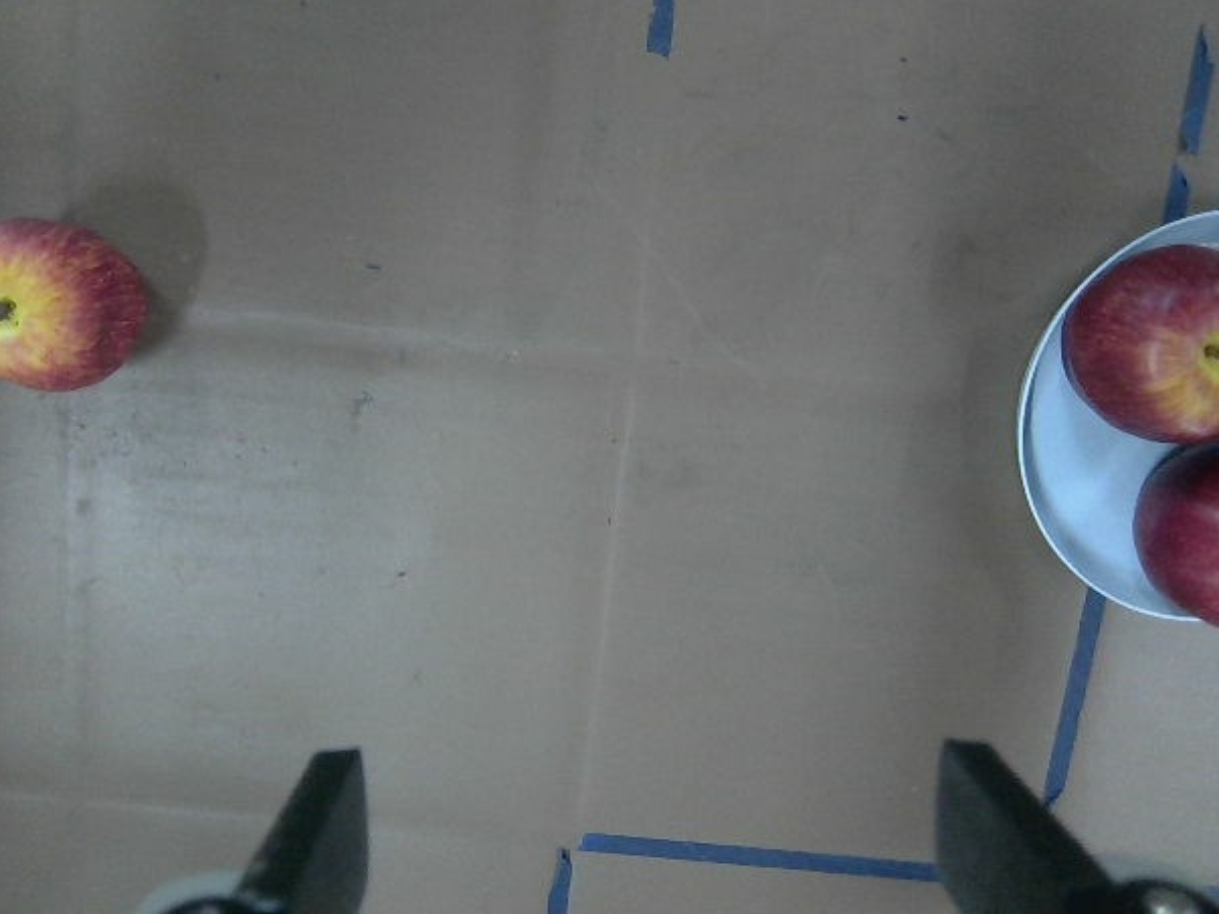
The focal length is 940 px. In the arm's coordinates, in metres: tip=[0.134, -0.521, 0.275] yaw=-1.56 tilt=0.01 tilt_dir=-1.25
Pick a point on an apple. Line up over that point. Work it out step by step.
Apple: at (43, 306)
Where the gripper would land: (599, 488)
Offset right in the image ≈ -0.213 m
Offset up in the image ≈ 0.088 m
Image right, in the arm's axes = (cos(yaw), sin(yaw)) = (cos(-1.56), sin(-1.56)) = (0.011, -1.000)
Image up, in the arm's axes = (-sin(yaw), cos(yaw)) = (1.000, 0.011)
Move = offset right × image right + offset up × image up = -0.213 × (0.011, -1.000) + 0.088 × (1.000, 0.011) = (0.086, 0.214) m
Target = tip + move = (0.134, -0.521) + (0.086, 0.214) = (0.220, -0.307) m
Length of the move = √(0.086² + 0.214²) = 0.231 m
Lined up before moving (within 0.02 m)? 0.231 ≥ 0.02, so no
